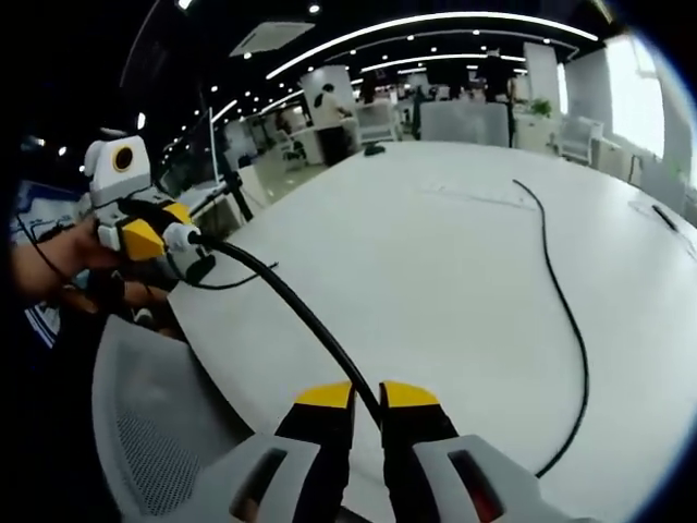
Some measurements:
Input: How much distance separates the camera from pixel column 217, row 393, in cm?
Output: 25.3 cm.
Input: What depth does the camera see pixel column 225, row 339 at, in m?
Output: 0.312 m.
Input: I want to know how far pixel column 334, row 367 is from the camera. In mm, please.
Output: 247 mm.
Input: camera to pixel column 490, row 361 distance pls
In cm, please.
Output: 20.5 cm.
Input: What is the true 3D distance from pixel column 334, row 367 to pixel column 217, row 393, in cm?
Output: 19.0 cm.
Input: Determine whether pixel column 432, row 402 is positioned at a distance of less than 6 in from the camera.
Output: Yep.
